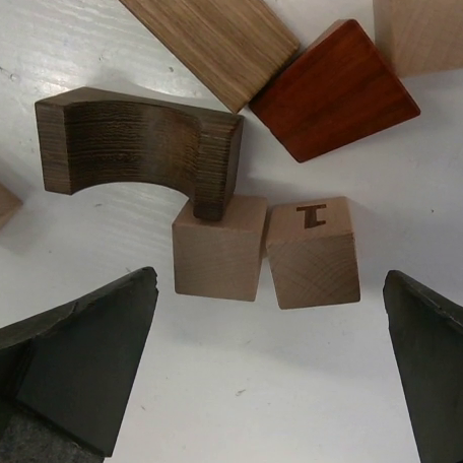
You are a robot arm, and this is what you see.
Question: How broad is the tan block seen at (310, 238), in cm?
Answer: Roughly 2.9 centimetres.

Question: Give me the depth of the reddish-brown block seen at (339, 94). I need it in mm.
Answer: It's about 112 millimetres away.

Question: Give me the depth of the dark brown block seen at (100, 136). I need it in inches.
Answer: Estimated at 5.2 inches.

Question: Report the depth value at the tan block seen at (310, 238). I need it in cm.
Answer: The tan block seen at (310, 238) sits about 13.3 centimetres away.

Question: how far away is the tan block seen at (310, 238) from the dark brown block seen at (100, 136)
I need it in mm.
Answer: Roughly 78 millimetres.

